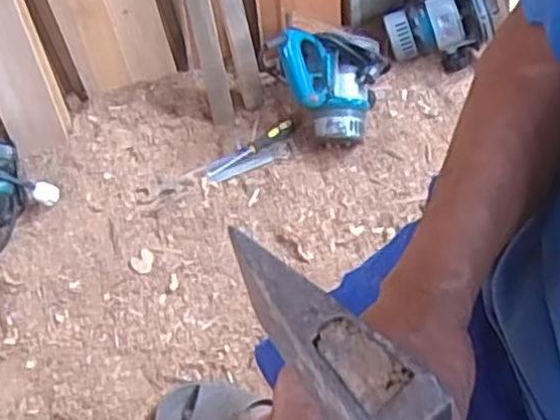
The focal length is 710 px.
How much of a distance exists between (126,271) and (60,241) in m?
0.138

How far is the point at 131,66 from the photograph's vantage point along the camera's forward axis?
1.430m

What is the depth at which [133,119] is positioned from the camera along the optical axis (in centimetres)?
144.4

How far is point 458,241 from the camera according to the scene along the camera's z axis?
0.377 m

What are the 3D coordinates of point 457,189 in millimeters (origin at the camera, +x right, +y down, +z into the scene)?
(95, -12, 390)

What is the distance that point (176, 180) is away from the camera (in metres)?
1.394

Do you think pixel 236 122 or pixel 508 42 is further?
pixel 236 122

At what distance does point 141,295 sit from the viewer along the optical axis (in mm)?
1286

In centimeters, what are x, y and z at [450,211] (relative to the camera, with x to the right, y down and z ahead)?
(9.0, 0.0, 38.5)

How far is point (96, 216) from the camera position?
1.346m

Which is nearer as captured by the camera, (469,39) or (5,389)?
(5,389)

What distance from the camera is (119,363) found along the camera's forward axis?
1239 mm

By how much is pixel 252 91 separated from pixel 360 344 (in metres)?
1.249

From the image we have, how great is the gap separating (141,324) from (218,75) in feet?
1.743

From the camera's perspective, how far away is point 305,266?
1.315 meters

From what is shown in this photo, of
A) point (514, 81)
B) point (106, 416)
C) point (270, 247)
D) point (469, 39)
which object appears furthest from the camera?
point (469, 39)

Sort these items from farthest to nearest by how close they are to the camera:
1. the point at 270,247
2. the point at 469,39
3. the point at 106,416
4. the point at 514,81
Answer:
1. the point at 469,39
2. the point at 270,247
3. the point at 106,416
4. the point at 514,81

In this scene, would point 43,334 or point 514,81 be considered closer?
point 514,81

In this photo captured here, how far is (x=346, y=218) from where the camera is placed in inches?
54.43

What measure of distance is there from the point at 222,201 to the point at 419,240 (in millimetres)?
993

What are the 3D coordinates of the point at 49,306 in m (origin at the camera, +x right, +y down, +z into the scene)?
(-0.408, 0.169, 1.265)

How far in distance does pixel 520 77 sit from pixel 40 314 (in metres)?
1.055

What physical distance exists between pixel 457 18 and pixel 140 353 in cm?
90.6
